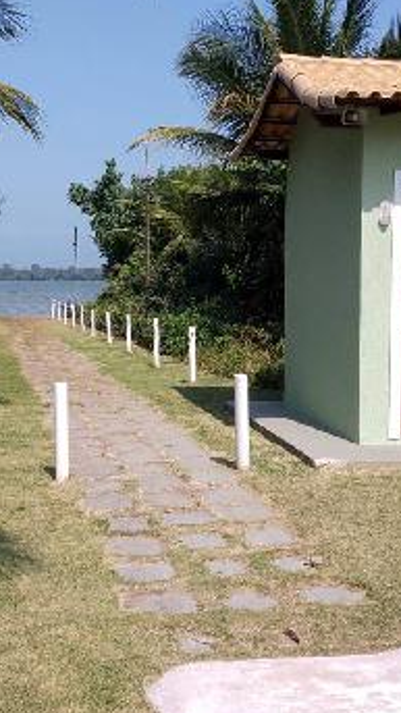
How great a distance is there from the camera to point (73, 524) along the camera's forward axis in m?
6.87

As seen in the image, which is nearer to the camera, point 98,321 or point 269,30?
point 269,30

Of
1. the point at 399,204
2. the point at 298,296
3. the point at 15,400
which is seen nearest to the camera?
the point at 399,204

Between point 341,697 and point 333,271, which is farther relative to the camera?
point 333,271

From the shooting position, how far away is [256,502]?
7683 mm

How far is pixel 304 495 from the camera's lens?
308 inches

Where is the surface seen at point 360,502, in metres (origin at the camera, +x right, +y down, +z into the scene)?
(1.20, 1.10, 7.60)

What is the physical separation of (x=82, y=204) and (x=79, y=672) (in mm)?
35002

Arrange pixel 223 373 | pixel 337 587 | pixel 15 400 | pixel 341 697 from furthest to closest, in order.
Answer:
1. pixel 223 373
2. pixel 15 400
3. pixel 337 587
4. pixel 341 697

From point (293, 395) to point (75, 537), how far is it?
18.4ft

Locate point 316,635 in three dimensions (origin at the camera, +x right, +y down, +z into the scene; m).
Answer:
(0.55, 1.33, 4.81)

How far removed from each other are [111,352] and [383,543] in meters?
16.9

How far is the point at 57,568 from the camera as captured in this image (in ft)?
19.1

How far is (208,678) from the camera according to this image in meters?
4.17

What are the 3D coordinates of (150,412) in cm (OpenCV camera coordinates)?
(-64, 72, 1272)

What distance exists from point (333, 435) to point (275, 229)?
34.2 feet

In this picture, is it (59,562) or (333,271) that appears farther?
(333,271)

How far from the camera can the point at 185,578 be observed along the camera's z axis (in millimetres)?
5704

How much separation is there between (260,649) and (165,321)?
62.5 ft

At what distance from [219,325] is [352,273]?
11617 millimetres

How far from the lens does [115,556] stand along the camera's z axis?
6145 millimetres

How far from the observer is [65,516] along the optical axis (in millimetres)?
7098

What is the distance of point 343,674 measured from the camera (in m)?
4.24
